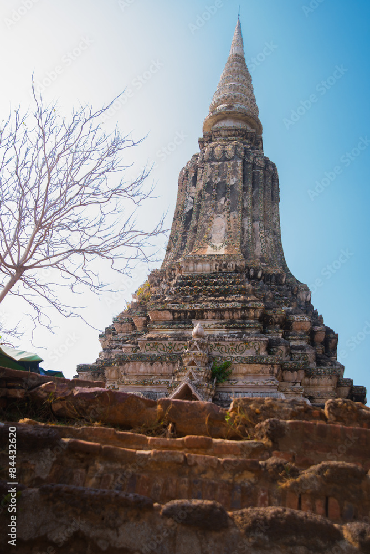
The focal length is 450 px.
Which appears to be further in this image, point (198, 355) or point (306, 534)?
point (198, 355)

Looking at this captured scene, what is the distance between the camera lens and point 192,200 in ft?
60.4

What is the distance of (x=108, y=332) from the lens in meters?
16.9

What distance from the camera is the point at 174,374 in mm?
10688

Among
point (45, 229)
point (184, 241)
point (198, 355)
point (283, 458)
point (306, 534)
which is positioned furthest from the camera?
point (184, 241)

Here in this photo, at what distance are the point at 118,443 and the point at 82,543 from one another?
1124 millimetres

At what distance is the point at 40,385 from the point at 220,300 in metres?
7.68

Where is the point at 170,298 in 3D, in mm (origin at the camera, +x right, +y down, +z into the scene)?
(-413, 640, 13203)

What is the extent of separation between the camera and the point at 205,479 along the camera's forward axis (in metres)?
4.46

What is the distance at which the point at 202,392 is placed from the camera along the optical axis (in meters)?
10.1

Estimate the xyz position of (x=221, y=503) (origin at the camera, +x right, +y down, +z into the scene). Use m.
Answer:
(0.35, 2.18, 4.34)

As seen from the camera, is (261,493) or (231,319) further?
(231,319)

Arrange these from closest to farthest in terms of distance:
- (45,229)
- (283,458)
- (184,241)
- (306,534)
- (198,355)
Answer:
(306,534) < (283,458) < (45,229) < (198,355) < (184,241)

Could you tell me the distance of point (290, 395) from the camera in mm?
11438

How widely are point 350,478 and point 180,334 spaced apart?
7.83 meters

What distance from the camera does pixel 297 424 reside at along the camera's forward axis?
4.80m

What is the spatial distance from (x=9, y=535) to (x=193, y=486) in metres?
1.69

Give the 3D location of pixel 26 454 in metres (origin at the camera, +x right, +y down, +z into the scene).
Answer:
(-1.57, 1.77, 4.49)

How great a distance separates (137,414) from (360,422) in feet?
8.30

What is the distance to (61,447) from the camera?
4559mm

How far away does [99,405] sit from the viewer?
5301 millimetres

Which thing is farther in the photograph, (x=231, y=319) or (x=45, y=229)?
(x=231, y=319)

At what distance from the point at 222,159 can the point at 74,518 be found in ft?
53.8
